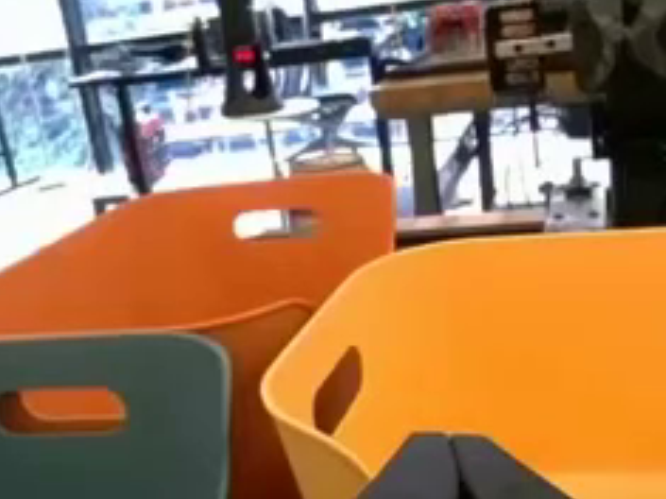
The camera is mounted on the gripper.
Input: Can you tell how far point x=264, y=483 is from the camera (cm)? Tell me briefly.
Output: About 40.1 centimetres.
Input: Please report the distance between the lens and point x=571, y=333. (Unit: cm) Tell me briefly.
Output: Approximately 40.7 centimetres.
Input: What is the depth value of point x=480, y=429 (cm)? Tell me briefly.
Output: Roughly 42.7 centimetres from the viewpoint.
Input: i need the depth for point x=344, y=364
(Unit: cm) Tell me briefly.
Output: Around 36.1 centimetres.
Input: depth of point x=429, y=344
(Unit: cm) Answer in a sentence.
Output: Point x=429, y=344 sits about 41.7 centimetres away.
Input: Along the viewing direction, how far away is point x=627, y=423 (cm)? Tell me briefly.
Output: Roughly 40.8 centimetres from the viewpoint.
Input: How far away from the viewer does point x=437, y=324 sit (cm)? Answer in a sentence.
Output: It's about 41.7 centimetres away.
